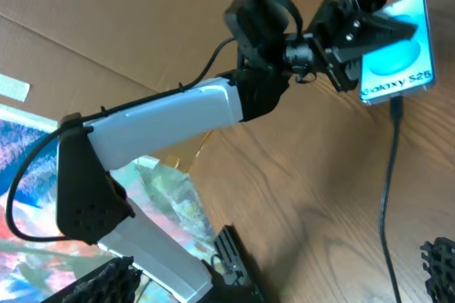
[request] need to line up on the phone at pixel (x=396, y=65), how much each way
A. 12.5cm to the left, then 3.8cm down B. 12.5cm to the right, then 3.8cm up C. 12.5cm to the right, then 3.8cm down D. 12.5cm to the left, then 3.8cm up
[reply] B
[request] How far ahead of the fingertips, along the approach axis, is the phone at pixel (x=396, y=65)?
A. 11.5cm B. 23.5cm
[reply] B
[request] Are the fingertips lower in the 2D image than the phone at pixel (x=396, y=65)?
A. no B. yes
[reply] B
